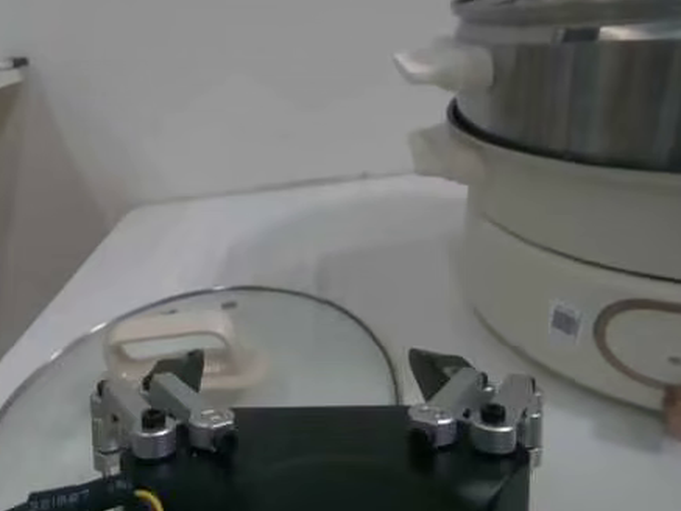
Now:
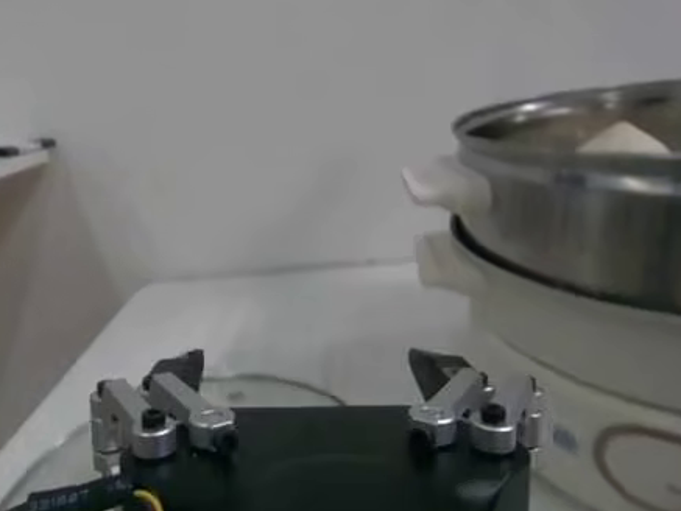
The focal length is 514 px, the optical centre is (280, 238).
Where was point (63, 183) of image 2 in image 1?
[39, 105]
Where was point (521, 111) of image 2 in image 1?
out of view
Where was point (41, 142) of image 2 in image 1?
[12, 61]
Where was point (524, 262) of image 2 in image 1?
[526, 138]
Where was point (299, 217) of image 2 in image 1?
[289, 132]
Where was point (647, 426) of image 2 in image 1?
[650, 299]
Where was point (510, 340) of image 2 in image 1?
[509, 226]
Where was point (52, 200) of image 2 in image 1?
[29, 124]
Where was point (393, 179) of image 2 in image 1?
[385, 88]
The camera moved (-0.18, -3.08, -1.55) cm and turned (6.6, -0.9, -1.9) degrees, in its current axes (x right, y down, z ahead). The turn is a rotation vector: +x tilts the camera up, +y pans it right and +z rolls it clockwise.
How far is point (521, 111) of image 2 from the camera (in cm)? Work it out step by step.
Match in image 1: out of view, so can't triangulate
Estimated depth ≈ 42.3 cm
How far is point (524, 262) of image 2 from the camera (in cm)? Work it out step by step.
Match in image 1: (526, 138)
Lens distortion: small
Without the rotation = (526, 138) rotated by (-6.6, 0.9, 1.9) degrees = (534, 206)
Shift in y = 206 - 262 = -56 px
Pixels from centre = 206 - 238 = -32 px
Depth = (focal length · move down - pixels from centre · move ahead) / shift = (514 · (-3.08) - (-32) · (-1.55)) / (-56) = (-1583.12 - 49.6) / (-56) = -1632.72 / (-56) = 29.2 cm
